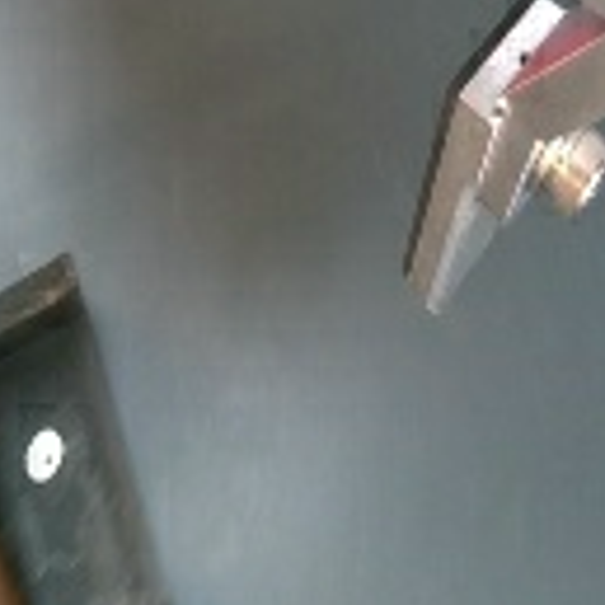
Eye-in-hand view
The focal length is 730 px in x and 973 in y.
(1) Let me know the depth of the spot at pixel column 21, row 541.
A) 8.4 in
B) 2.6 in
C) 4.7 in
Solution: A
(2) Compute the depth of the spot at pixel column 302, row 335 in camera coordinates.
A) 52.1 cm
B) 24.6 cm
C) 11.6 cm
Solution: B
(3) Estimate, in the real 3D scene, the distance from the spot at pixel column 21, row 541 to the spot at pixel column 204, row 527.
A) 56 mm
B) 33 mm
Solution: A
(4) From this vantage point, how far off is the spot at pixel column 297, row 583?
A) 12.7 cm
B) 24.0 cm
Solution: B
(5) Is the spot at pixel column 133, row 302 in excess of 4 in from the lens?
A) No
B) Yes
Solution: B
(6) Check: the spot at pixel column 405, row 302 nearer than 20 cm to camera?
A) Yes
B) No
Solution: B
